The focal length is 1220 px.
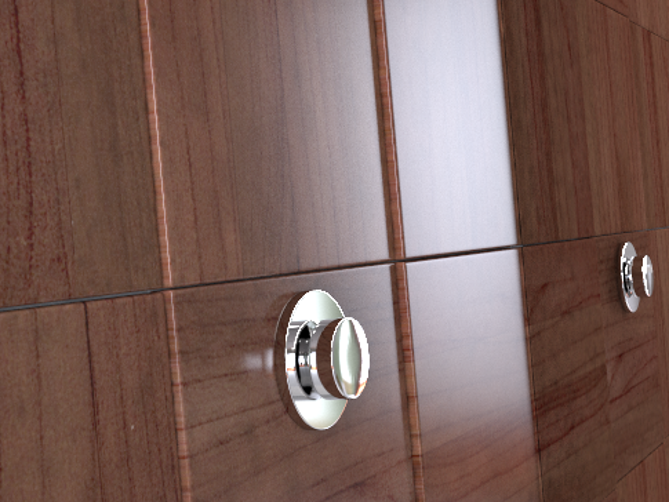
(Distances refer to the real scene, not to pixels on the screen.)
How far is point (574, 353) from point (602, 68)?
290 mm

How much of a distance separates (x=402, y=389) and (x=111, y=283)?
0.37 m

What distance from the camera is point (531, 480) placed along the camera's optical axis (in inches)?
48.6

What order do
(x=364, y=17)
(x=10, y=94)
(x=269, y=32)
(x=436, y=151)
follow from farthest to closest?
(x=436, y=151) → (x=364, y=17) → (x=269, y=32) → (x=10, y=94)

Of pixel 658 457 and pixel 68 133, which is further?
pixel 658 457

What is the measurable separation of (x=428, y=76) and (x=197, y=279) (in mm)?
403

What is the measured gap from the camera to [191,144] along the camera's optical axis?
748 mm

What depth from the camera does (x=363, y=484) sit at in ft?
3.01

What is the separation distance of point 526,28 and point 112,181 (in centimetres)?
67

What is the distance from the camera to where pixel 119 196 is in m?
0.69

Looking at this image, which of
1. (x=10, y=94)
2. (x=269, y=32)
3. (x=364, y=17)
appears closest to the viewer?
(x=10, y=94)

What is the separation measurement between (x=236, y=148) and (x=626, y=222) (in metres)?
0.54

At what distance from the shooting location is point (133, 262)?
70 cm

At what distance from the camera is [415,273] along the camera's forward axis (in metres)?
1.02

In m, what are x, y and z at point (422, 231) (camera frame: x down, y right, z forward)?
(-0.02, 0.07, 1.03)

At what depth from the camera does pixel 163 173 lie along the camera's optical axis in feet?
2.36

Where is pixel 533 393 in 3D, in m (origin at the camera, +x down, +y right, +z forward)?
(0.15, 0.21, 1.26)

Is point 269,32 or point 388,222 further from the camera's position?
point 388,222

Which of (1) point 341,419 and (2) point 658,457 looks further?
(2) point 658,457

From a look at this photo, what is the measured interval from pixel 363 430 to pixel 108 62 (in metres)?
0.37

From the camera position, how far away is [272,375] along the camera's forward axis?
32.0 inches

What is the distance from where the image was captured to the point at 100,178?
675mm

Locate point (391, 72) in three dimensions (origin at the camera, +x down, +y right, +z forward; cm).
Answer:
(-15, 5, 100)
